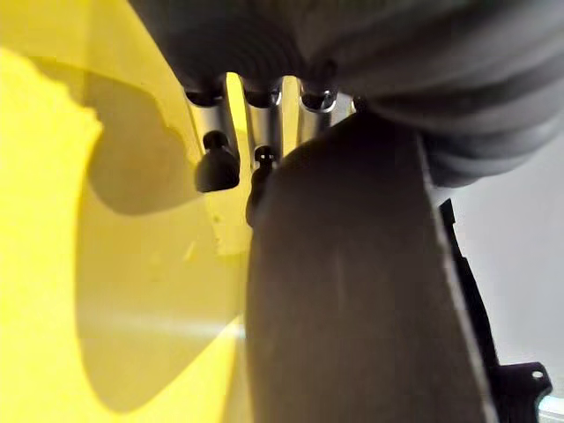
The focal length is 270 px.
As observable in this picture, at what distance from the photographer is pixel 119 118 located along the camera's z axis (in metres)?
0.128

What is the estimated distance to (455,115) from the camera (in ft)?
0.163

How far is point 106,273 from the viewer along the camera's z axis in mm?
127

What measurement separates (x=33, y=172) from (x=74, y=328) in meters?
0.066

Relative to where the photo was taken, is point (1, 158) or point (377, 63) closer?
point (377, 63)

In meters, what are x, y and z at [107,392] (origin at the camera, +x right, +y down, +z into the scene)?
(-0.085, 0.077, 0.130)

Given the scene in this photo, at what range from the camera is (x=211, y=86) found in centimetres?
8.6

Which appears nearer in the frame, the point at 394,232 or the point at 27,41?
the point at 394,232

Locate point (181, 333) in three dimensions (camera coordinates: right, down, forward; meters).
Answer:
(-0.061, 0.061, 0.159)

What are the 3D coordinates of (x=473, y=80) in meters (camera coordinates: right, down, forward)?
(0.028, -0.022, 0.042)

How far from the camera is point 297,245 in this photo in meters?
0.067

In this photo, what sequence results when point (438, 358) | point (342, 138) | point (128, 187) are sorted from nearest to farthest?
point (438, 358) → point (342, 138) → point (128, 187)

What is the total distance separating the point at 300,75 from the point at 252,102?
1.96 inches

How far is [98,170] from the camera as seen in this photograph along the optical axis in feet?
0.400

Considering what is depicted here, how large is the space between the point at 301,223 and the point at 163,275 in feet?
0.364

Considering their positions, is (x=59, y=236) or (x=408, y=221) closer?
(x=408, y=221)

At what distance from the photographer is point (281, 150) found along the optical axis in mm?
130

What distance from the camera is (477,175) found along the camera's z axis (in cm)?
7.1

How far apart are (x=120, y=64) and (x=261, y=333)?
137 millimetres

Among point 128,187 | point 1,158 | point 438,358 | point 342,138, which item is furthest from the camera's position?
point 128,187

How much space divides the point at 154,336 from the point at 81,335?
35 mm

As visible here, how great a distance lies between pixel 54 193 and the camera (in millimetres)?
110

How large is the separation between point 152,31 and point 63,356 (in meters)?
0.129
